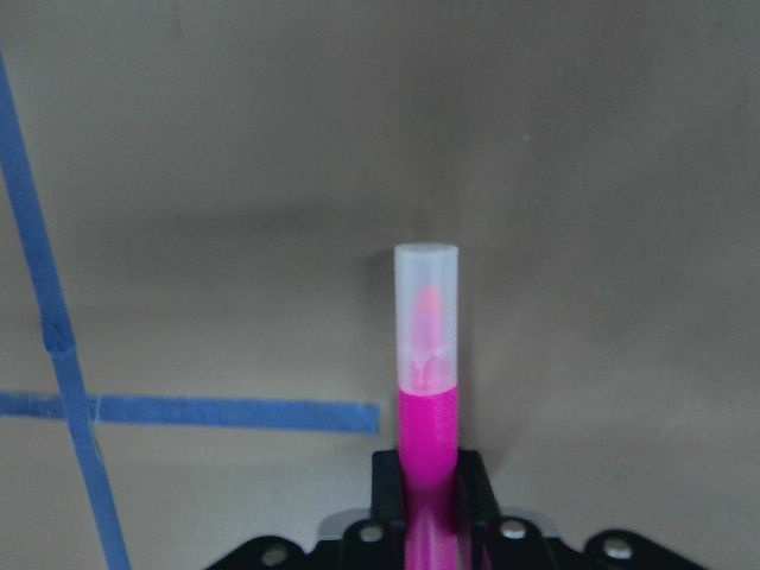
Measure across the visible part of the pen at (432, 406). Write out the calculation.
True size: about 1.4 cm
Edge pixels: (399, 406), (456, 406)
Apparent size = 456 - 399 = 57 px
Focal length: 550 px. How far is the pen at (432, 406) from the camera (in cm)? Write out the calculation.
Depth = focal length * true size / apparent size = 550 * 1.4 / 57 = 13.5 cm
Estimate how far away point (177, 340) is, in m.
0.170
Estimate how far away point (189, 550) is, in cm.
19.4
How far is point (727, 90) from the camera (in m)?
0.121
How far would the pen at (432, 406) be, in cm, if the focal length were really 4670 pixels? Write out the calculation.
Depth = focal length * true size / apparent size = 4670 * 1.4 / 57 = 114.7 cm
